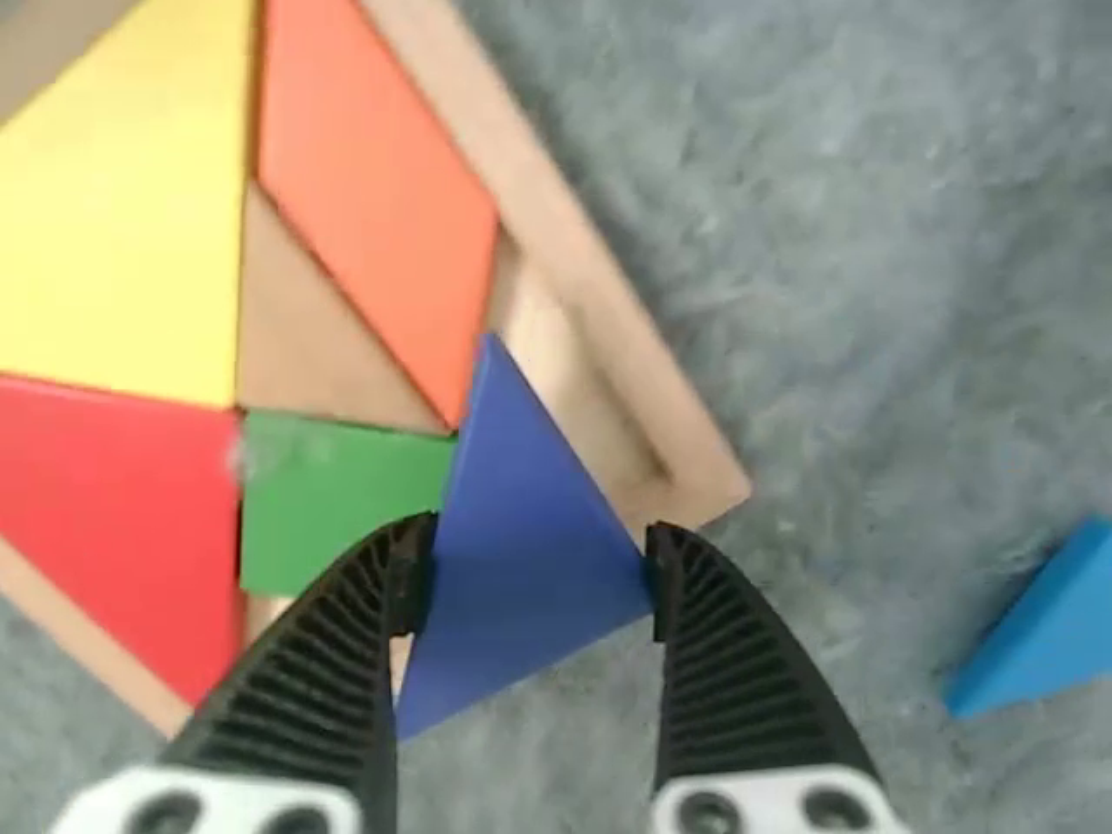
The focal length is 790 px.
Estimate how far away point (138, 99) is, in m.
0.12
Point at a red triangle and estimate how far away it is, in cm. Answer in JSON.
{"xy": [117, 485], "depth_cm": 14.2}
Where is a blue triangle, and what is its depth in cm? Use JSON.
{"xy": [1048, 647], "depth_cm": 15.8}
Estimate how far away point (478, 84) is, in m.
0.12
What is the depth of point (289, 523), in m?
0.14
